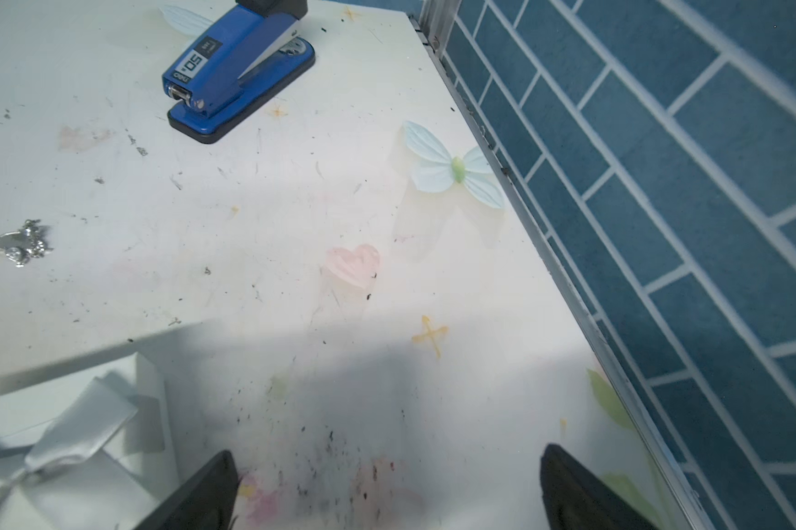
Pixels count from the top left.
teleop check: sideways distance from claw to the bow at column 73, row 483?

4.0 inches left.

Operator here: in the gripper camera, should I jog up or down to aim at the bow at column 73, row 483?

Down.

